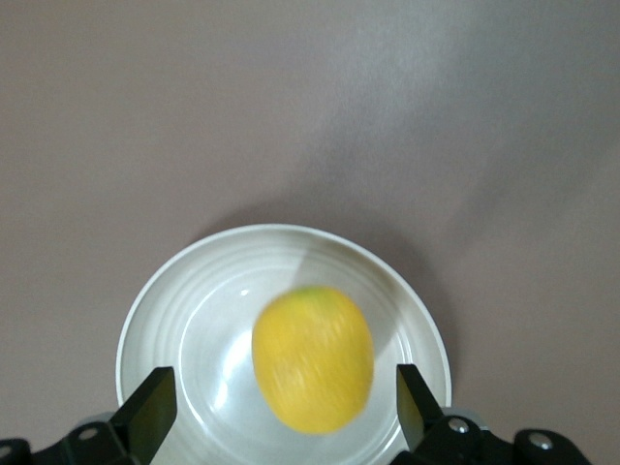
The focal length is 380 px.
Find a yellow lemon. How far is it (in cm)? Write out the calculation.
Location: (314, 358)
Endpoints: (305, 286), (322, 433)
Size in the image = √((322 - 305)² + (433 - 286)²) = 148 px
True size ≈ 7.8 cm
Distance from the camera = focal length · true size / size in the image = 380 · 7.8 / 148 = 20.0 cm
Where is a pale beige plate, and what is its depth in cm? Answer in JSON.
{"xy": [188, 320], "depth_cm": 24.4}
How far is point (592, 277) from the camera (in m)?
0.223
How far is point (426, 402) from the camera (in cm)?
11.9
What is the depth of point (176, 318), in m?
0.242
